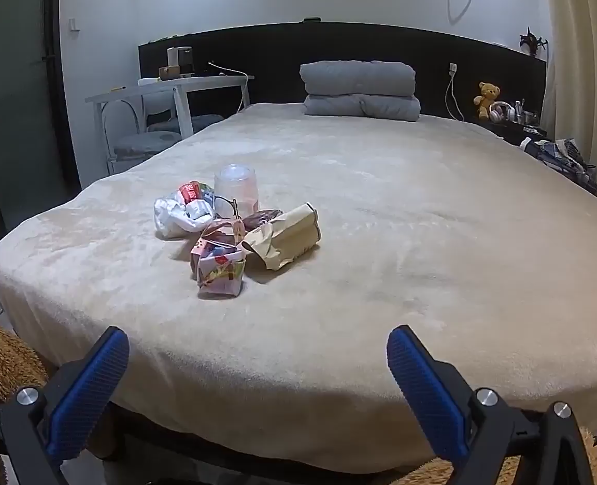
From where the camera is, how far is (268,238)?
34.6 centimetres

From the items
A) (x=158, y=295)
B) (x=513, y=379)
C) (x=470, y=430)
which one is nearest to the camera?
(x=470, y=430)

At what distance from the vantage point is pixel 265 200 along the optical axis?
20.56 inches

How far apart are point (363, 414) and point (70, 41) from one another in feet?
7.208

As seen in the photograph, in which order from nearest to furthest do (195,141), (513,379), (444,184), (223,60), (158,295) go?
(513,379) < (158,295) < (444,184) < (195,141) < (223,60)

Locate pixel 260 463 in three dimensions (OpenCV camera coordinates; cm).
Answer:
(-6.0, 44.6, 52.8)

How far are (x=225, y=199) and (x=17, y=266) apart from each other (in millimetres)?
336

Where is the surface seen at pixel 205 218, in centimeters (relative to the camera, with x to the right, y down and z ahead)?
(-10.9, -2.9, 36.7)

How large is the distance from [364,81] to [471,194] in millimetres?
1142

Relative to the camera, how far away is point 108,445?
45.4 cm

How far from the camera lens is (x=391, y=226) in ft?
1.468

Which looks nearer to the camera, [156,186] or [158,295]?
[158,295]

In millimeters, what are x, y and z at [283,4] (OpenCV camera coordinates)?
(-43, -1605, 1719)

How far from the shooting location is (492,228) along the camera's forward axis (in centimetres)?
45.4

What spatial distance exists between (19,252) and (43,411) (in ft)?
1.551

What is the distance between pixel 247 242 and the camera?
344 millimetres

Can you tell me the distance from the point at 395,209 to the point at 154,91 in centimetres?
116.9

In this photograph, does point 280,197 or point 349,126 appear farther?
point 349,126

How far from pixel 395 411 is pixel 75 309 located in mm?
353

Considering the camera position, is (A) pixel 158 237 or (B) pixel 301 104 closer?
(A) pixel 158 237

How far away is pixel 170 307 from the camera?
307 millimetres

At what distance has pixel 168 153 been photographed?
84.9cm

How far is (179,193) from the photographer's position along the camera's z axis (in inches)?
17.21
